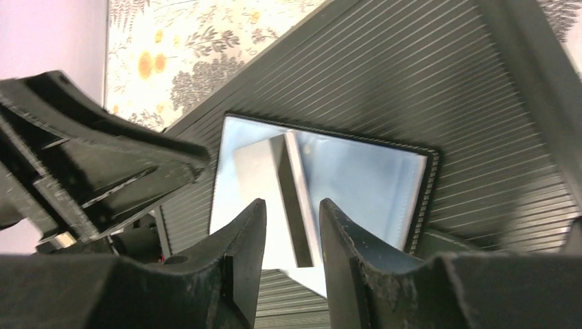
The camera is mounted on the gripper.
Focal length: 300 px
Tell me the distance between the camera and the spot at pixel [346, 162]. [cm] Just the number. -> 16.9
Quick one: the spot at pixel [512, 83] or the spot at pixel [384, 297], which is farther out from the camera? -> spot at pixel [512, 83]
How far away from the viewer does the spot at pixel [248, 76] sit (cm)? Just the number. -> 21.9
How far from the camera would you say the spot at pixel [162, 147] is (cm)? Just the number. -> 20.2
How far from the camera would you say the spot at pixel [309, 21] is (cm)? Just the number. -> 18.7
